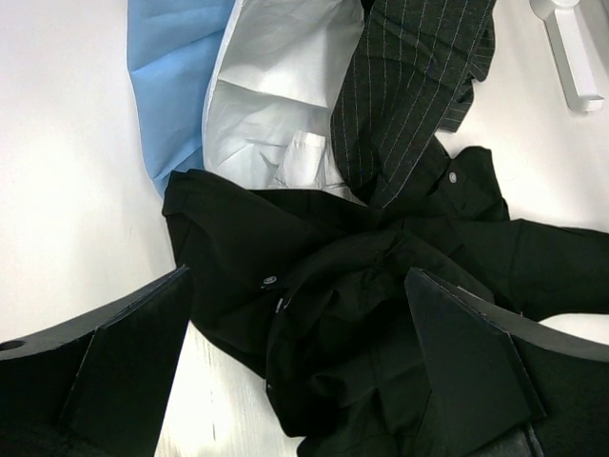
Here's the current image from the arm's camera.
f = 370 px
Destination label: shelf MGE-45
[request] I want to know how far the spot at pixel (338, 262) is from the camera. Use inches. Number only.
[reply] 12.0
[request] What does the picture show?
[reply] A gripper's view of a crumpled black garment and other fabrics lying on a pale surface.
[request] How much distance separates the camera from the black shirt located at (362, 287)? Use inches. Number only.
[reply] 12.2
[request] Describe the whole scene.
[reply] Several pieces of fabric lie on a pale, smooth surface, with a crumpled black garment in the middle and light blue, white and dark pinstriped cloth above it. Two dark gripper fingers reach in from the lower corners. Part of a white object is visible at the top right.
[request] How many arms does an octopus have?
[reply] Eight arms.
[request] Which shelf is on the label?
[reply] The label says shelf MGE-45.
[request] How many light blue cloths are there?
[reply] Just one.
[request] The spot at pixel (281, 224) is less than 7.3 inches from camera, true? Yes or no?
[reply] No.
